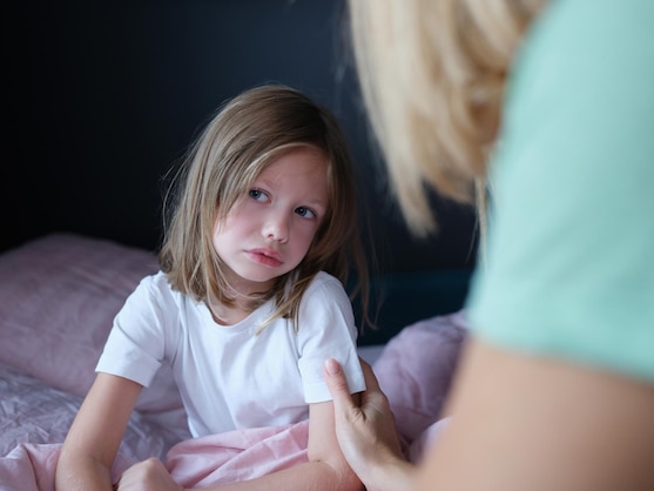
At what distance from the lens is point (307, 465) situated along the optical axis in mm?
1105

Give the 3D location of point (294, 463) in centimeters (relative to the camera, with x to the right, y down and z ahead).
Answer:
(-5, 30, 116)

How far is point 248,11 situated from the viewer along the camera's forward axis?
2.39 m

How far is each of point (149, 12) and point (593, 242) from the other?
220 cm

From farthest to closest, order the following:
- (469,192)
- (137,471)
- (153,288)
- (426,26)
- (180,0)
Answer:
(180,0) → (153,288) → (137,471) → (469,192) → (426,26)

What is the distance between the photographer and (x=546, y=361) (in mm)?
350

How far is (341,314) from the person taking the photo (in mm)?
1200

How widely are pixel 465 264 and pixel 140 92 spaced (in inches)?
42.7

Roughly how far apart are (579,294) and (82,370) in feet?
4.66

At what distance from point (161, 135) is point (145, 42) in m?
0.26

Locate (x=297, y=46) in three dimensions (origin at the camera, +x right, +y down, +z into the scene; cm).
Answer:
(-8, -57, 243)

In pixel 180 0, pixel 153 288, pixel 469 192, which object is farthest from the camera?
pixel 180 0

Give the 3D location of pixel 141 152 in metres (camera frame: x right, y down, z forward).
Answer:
(-0.53, -0.27, 2.43)

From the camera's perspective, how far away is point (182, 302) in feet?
4.19

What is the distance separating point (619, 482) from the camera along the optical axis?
0.34 metres

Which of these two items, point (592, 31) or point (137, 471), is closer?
point (592, 31)

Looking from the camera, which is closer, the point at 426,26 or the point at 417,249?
the point at 426,26

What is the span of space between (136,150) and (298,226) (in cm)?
136

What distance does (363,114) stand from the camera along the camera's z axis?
2.41 metres

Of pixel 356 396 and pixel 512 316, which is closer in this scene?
pixel 512 316

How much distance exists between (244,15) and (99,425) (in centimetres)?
152

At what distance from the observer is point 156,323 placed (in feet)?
4.11

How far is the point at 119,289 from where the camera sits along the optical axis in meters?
1.94
